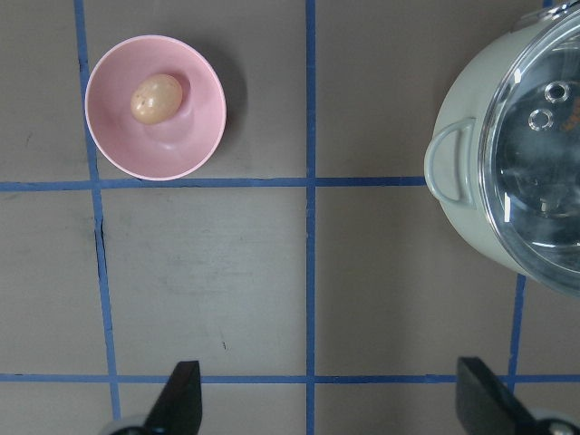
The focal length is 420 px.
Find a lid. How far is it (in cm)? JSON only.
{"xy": [530, 135], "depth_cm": 40.9}
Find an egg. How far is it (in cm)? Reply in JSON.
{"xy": [156, 100], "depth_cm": 42.6}
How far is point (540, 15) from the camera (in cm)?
32.9
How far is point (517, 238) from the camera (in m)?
0.338
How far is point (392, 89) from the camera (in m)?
0.442
